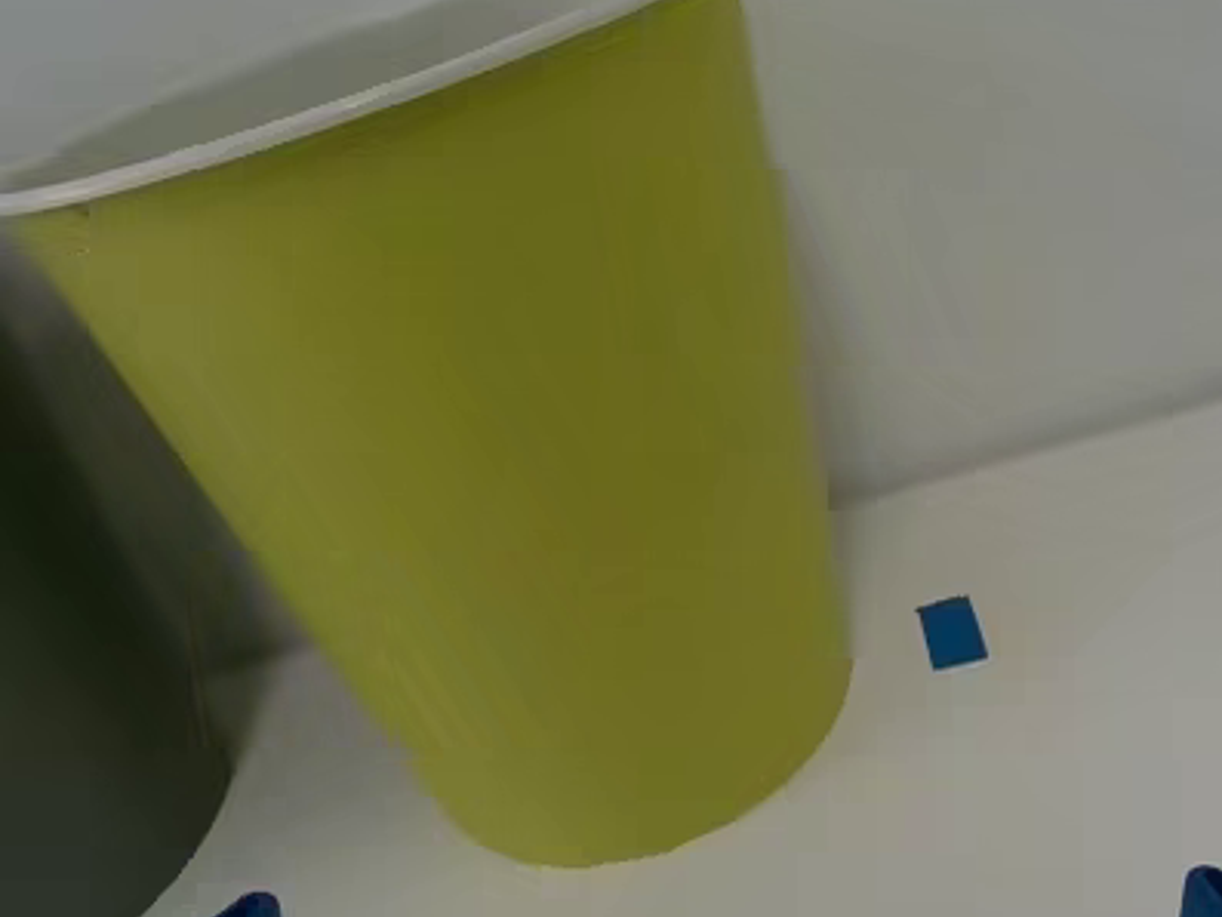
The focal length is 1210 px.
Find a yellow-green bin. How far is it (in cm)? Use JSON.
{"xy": [509, 361], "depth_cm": 27.2}
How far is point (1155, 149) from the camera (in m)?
0.444
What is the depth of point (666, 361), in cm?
29.1
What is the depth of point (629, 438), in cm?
29.5
